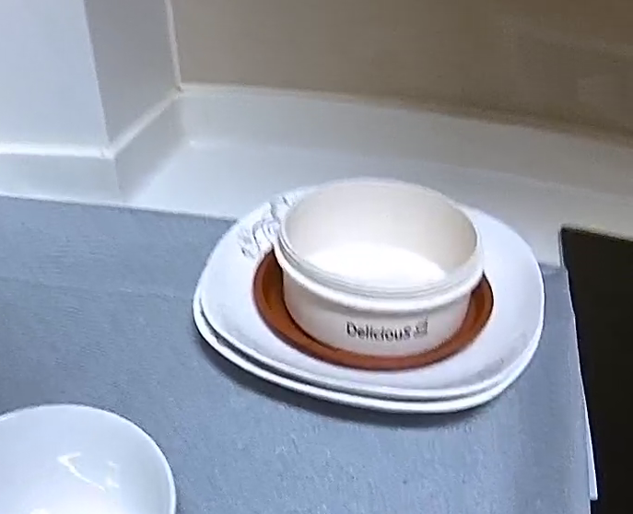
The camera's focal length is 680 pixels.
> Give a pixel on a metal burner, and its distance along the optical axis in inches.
no metal burner visible
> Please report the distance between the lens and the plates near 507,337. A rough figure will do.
15 in
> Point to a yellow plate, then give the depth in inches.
no yellow plate in this image
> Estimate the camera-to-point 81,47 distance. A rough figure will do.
20 in
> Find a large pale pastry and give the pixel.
large pale pastry not found
